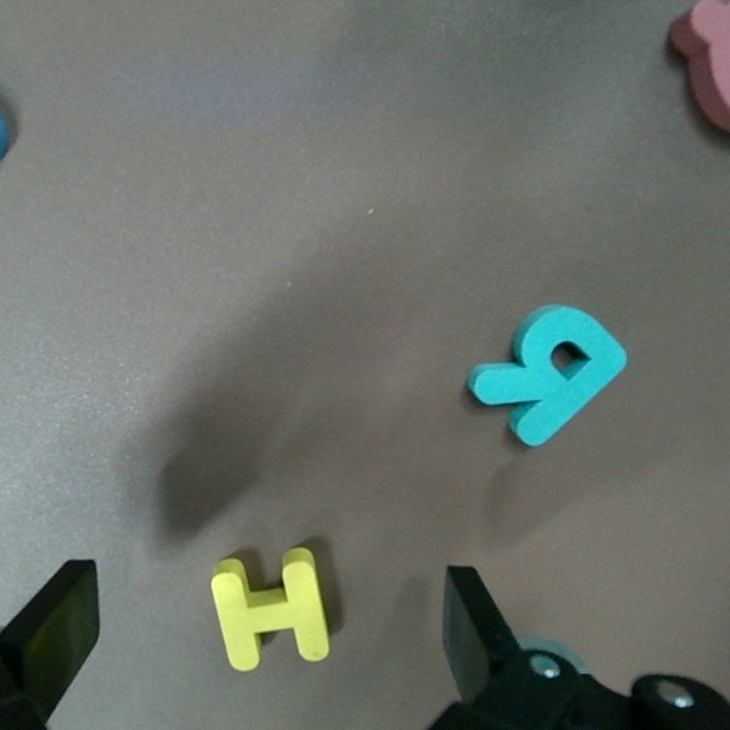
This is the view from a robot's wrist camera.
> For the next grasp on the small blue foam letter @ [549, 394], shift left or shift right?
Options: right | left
right
